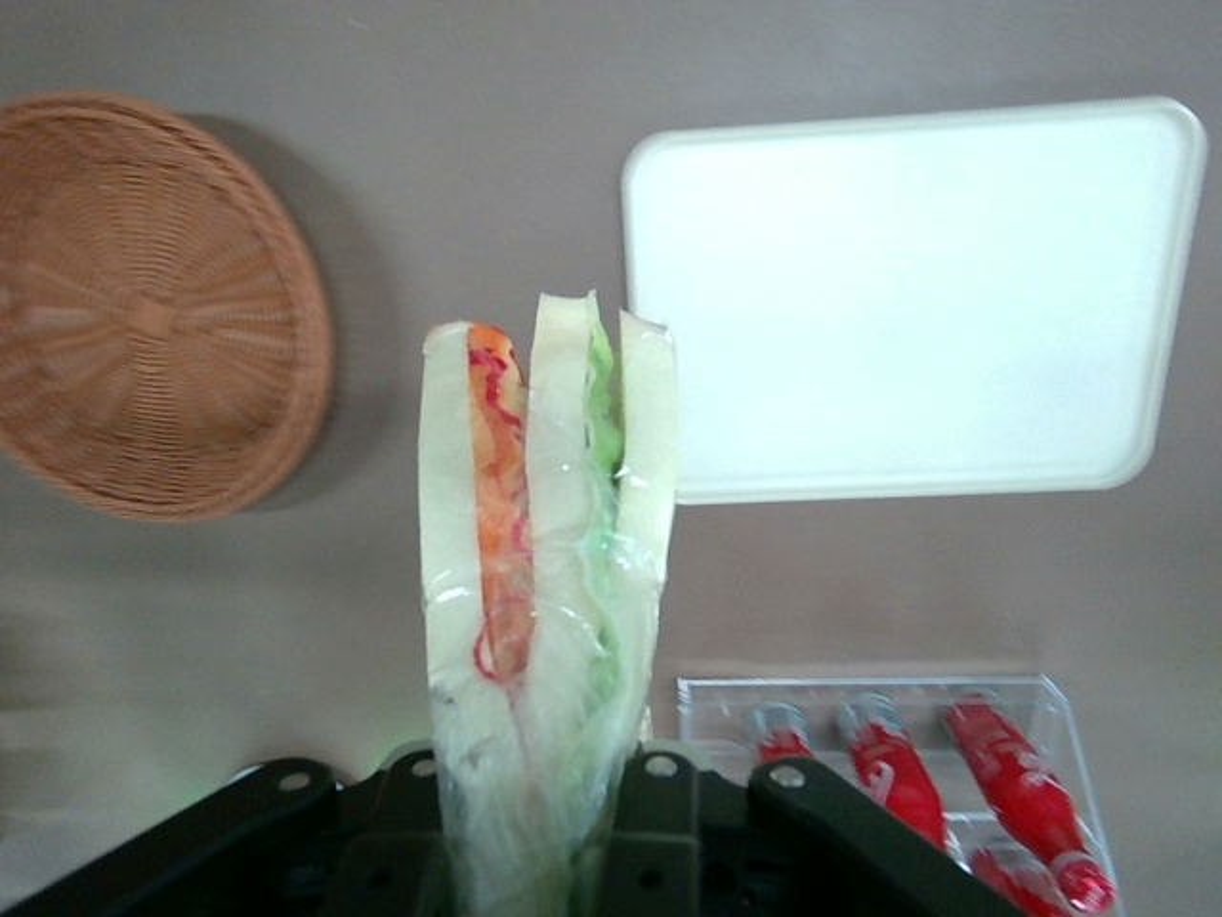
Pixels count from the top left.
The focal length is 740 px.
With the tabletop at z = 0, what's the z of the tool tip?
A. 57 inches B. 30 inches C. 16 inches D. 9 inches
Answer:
C
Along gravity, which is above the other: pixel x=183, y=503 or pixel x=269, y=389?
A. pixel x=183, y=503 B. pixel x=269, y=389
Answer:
A
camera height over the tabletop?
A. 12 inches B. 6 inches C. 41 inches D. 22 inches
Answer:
D
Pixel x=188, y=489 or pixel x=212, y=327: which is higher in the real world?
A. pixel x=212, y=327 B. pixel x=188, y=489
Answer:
B
